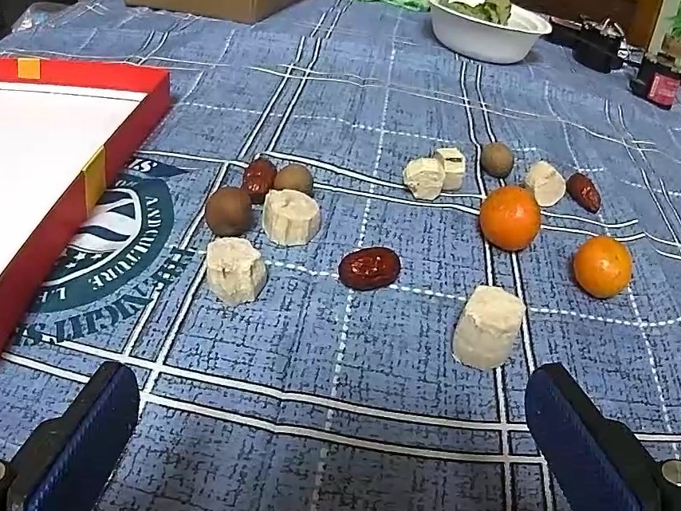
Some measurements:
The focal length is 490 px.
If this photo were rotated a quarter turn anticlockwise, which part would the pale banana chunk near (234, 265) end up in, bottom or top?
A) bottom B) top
A)

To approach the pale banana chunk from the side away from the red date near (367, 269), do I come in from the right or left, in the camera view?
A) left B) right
A)

